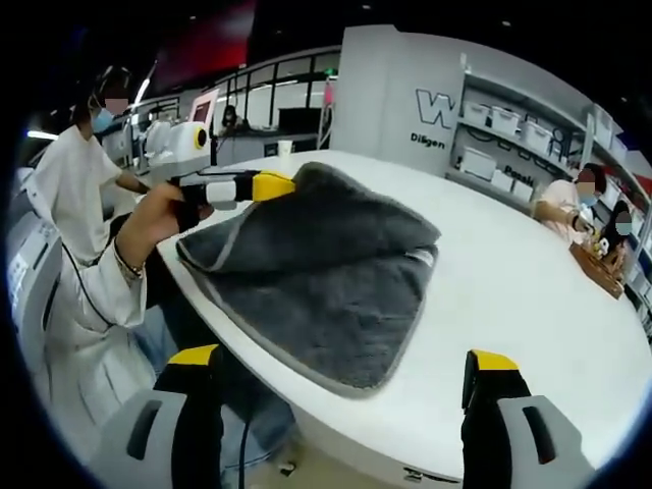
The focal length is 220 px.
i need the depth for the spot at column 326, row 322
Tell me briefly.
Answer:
Relative to the camera, the spot at column 326, row 322 sits at a depth of 21.9cm.
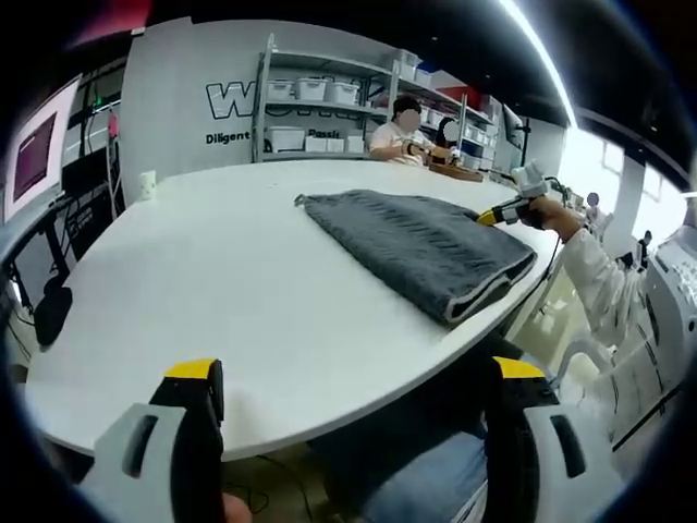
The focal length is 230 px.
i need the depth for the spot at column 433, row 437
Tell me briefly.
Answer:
Relative to the camera, the spot at column 433, row 437 sits at a depth of 21.3cm.
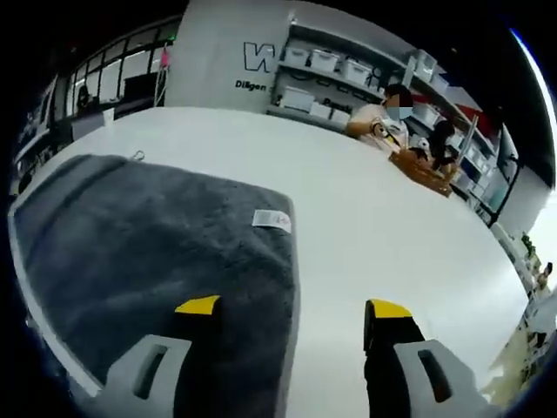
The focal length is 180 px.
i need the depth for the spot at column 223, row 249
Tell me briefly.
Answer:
Relative to the camera, the spot at column 223, row 249 sits at a depth of 18.1cm.
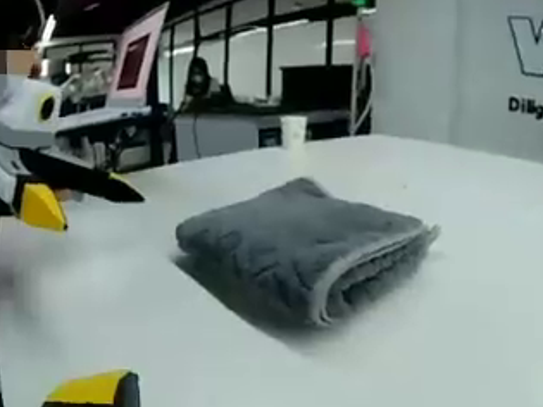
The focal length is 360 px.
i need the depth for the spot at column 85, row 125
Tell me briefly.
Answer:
Relative to the camera, the spot at column 85, row 125 sits at a depth of 66.7cm.
